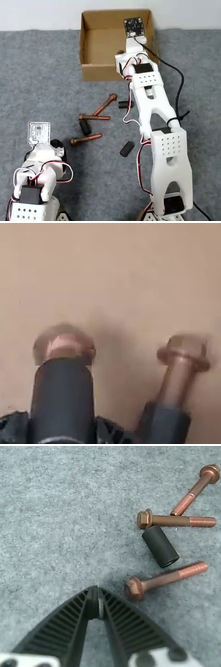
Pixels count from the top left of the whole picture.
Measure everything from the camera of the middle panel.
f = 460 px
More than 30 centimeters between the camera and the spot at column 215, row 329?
No
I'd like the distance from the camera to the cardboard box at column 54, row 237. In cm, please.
Roughly 21.1 centimeters
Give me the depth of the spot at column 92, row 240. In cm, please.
Roughly 21.2 centimeters
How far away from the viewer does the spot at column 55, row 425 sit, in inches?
Roughly 4.7 inches
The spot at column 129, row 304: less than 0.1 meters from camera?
No
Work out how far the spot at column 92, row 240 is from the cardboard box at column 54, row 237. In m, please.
Roughly 0.017 meters
